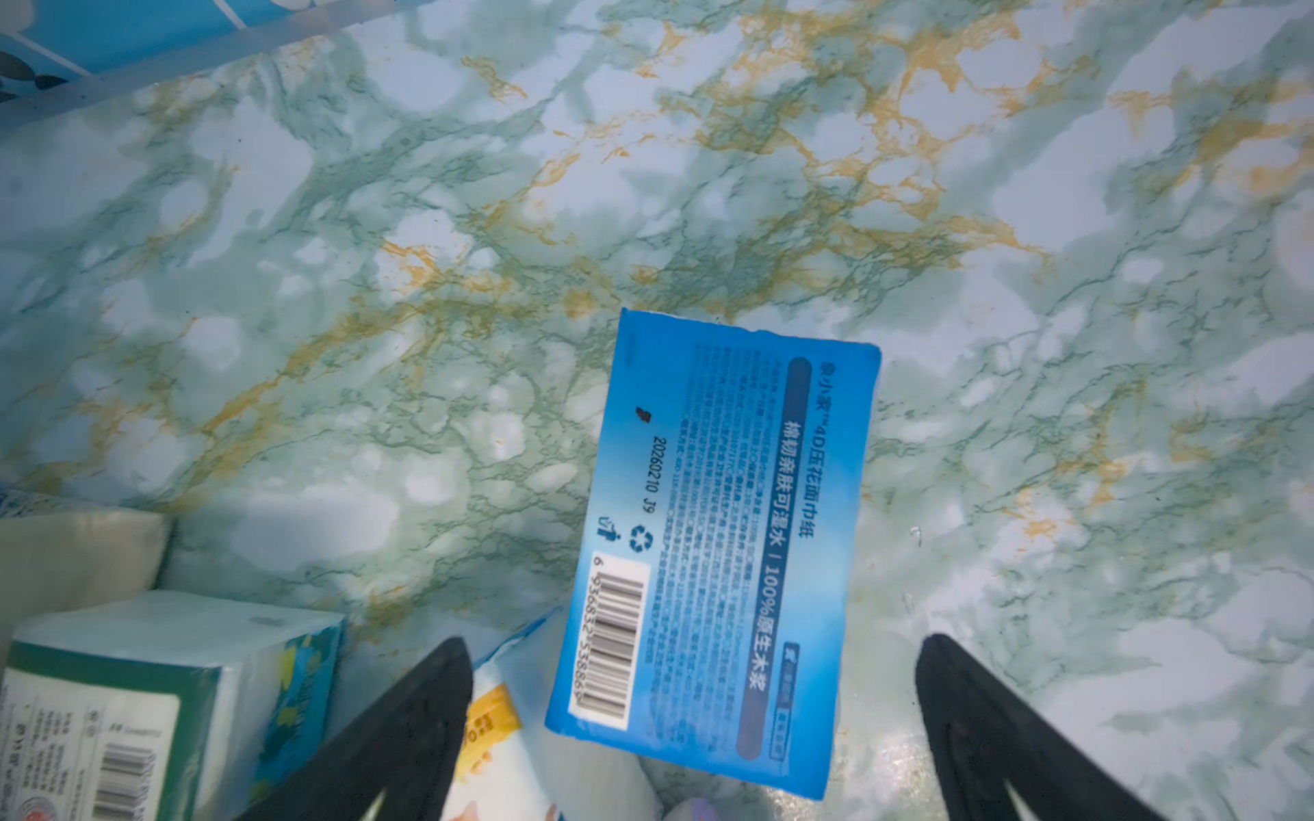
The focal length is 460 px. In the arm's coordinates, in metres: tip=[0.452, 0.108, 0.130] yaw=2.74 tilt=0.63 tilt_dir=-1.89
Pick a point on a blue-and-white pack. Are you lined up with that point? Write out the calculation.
Blue-and-white pack: at (705, 631)
Where the gripper would land if it went straight down: (693, 604)
Gap right in the picture ≈ 0.004 m
Gap up in the picture ≈ -0.007 m
Picture right, in the arm's axes = (cos(yaw), sin(yaw)) = (cos(2.74), sin(2.74)) = (-0.920, 0.391)
Picture up, in the arm's axes = (-sin(yaw), cos(yaw)) = (-0.391, -0.920)
Move = gap right · picture right + gap up · picture up = 0.004 · (-0.920, 0.391) + (-0.007) · (-0.391, -0.920) = (-0.001, 0.008) m
Goal = tip + move = (0.452, 0.108) + (-0.001, 0.008) = (0.451, 0.116) m
Length of the move = √((-0.001)² + 0.008²) = 0.008 m
Lined up (within 0.02 m)? 0.008 < 0.02, so yes
